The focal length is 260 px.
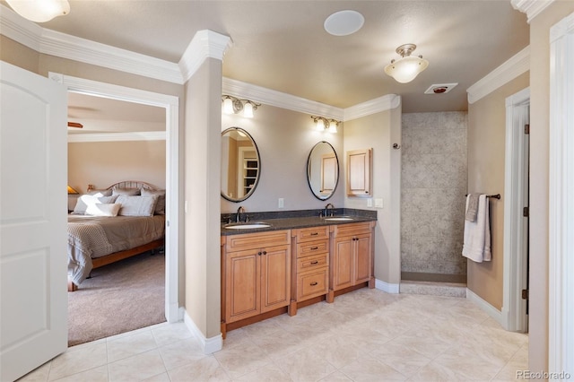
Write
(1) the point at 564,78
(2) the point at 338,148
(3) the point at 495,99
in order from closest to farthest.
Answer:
(1) the point at 564,78, (3) the point at 495,99, (2) the point at 338,148

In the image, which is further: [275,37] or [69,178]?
[69,178]

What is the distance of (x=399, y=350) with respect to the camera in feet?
6.66

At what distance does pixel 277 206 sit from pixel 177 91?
5.51ft

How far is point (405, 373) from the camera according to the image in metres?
1.77

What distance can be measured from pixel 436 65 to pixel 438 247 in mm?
2486

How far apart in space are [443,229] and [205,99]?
11.8 ft

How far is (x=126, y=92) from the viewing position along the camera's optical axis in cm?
225

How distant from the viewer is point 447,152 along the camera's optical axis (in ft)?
12.1

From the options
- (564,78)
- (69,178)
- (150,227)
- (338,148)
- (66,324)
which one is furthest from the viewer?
(69,178)

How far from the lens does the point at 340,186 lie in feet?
12.5

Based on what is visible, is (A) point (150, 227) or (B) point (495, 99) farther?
(A) point (150, 227)

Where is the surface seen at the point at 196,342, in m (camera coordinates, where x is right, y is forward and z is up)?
(-0.75, 2.14, -1.26)

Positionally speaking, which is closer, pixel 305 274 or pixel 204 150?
pixel 204 150

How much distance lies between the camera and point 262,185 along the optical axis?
10.2 feet

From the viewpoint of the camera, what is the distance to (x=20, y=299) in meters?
1.71

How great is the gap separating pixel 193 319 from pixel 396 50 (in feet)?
9.60

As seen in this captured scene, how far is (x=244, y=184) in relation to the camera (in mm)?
2953

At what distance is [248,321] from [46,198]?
1.91 m

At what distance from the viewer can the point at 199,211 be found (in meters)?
2.12

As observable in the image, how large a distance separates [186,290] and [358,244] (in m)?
2.02

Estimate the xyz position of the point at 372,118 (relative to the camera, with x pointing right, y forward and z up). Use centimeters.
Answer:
(116, 346, 98)

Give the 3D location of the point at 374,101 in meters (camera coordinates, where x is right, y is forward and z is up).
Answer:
(1.15, 3.37, 1.18)
